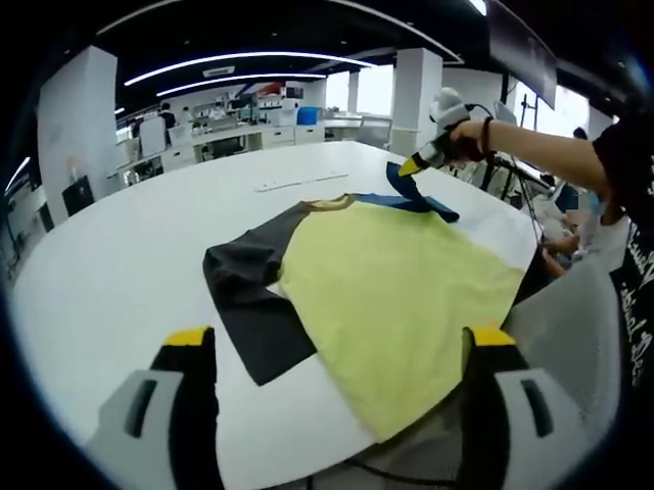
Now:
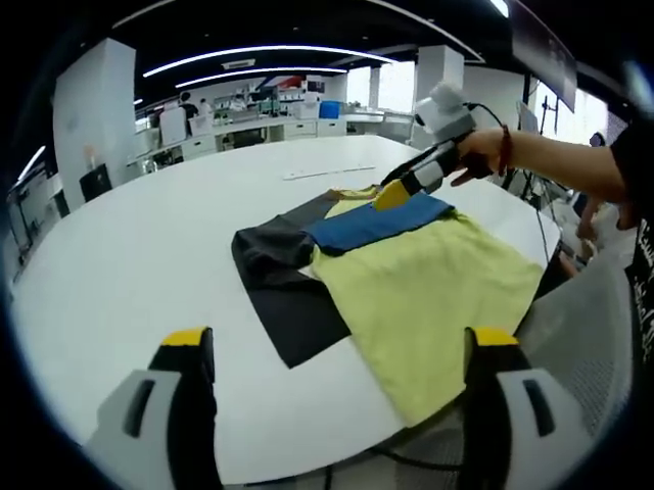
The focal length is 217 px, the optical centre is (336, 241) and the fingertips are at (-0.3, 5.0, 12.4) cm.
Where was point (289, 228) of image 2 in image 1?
[258, 244]
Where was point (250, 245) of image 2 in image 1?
[220, 263]
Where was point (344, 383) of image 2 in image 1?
[312, 400]
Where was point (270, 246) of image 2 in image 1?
[239, 264]
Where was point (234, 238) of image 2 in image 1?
[205, 256]
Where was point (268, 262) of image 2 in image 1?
[237, 281]
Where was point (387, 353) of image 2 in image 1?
[355, 370]
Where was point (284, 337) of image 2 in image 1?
[253, 355]
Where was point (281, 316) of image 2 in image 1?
[250, 335]
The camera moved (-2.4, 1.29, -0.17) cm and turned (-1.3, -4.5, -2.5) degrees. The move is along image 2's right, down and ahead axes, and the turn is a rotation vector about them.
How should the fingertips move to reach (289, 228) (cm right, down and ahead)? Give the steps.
Match in image 1: (258, 244)
Lens distortion: too large to triangulate
Depth ≈ 35.7 cm
Right of the camera ≈ -7.8 cm
Down from the camera ≈ -2.3 cm
Offset = (right, down, depth) - fingertips = (-7.8, -2.3, 35.7) - (-0.3, 5.0, 12.4) = (-7.5, -7.3, 23.3) cm
Between the fingers? no
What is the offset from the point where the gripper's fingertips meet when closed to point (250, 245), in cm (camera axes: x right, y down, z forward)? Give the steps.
Match in image 1: (220, 263)
Lens distortion: too large to triangulate
Depth ≈ 30.4 cm
Right of the camera ≈ -12.7 cm
Down from the camera ≈ 0.6 cm
Offset = (right, down, depth) - fingertips = (-12.7, 0.6, 30.4) - (-0.3, 5.0, 12.4) = (-12.4, -4.4, 18.0) cm
Between the fingers? no
